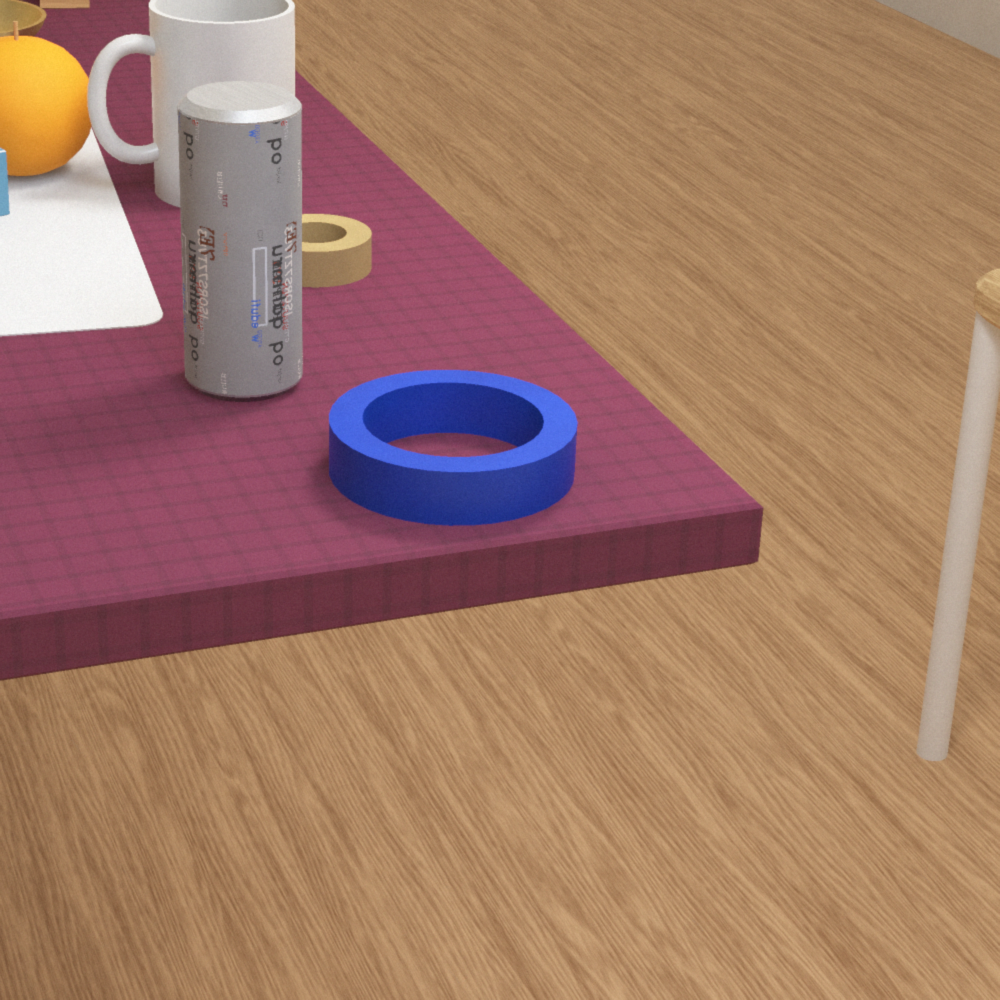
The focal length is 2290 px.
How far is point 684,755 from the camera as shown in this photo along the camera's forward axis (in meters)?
2.074

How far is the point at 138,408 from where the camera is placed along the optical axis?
3.328 feet

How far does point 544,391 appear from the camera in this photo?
3.237 feet

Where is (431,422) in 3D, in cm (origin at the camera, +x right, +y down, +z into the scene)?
(-3.0, -3.4, 99.9)

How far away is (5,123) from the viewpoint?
1248 mm

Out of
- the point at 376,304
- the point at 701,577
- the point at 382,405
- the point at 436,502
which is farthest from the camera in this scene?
the point at 701,577

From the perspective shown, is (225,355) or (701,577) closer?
(225,355)

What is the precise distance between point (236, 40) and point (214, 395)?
27.3 centimetres

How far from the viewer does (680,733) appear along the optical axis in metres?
2.108

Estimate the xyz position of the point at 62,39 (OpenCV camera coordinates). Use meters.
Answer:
(-0.297, -0.313, 1.557)

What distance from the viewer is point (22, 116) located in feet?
4.093

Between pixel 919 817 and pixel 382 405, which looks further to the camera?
pixel 919 817

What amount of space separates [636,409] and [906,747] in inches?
45.02

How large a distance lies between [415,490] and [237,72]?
390 mm

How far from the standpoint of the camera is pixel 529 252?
324.8 centimetres

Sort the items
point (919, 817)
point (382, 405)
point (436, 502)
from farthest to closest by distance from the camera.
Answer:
1. point (919, 817)
2. point (382, 405)
3. point (436, 502)

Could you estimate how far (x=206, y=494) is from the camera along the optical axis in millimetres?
940

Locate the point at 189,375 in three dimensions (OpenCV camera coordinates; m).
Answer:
(-0.139, -0.056, 1.029)

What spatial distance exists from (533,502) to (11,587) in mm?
212

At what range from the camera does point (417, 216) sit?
125.7 cm

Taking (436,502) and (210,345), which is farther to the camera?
(210,345)

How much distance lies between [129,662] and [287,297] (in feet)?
4.038

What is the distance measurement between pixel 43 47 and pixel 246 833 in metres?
0.861
